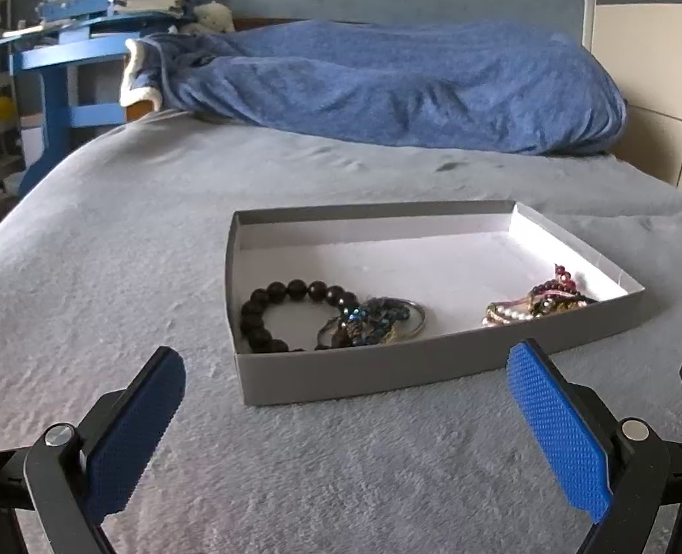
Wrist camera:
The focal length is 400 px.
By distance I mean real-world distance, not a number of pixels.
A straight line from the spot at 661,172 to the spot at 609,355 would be 62 inches long.
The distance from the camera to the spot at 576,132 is 34 inches.
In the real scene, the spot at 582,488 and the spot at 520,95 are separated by 42 inches, point to point.
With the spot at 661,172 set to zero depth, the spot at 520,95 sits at -13 inches.
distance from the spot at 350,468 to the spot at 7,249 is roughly 14 inches
